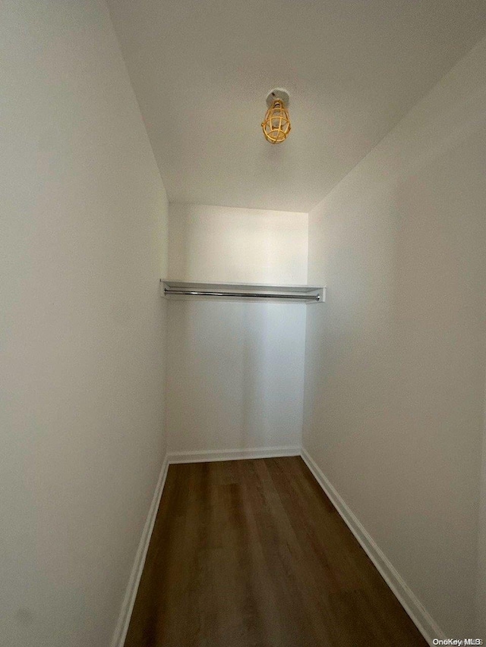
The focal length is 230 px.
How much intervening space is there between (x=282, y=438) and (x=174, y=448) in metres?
1.04

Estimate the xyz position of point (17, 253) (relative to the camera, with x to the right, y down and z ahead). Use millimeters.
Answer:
(-419, -130, 435)

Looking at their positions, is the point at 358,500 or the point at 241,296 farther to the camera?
the point at 241,296

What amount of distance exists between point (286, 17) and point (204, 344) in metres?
1.92

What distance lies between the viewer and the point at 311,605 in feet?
3.59

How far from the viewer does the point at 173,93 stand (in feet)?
3.57

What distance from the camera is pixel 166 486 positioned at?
73.2 inches

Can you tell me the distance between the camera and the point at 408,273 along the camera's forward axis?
1.12 m

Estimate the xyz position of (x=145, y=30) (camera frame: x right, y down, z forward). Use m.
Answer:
(-0.35, -1.05, 0.84)

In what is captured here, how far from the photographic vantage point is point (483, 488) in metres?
0.80

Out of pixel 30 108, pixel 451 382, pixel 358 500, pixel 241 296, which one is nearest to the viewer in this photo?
pixel 30 108

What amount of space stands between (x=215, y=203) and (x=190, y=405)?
188cm

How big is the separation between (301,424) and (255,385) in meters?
0.62

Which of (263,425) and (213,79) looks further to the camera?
(263,425)

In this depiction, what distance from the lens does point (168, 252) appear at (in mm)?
2123

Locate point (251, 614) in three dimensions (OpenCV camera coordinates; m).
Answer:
(0.04, 1.32, 1.06)

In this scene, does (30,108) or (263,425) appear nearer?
(30,108)

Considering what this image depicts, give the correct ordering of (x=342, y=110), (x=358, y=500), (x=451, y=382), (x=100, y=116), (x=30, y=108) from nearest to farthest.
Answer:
(x=30, y=108), (x=100, y=116), (x=451, y=382), (x=342, y=110), (x=358, y=500)

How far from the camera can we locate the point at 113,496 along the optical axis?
90 centimetres

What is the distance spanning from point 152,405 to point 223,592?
1.01m

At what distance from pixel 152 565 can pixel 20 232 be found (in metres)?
1.68

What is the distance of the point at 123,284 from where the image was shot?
3.23 ft

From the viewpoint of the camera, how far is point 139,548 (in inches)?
48.5
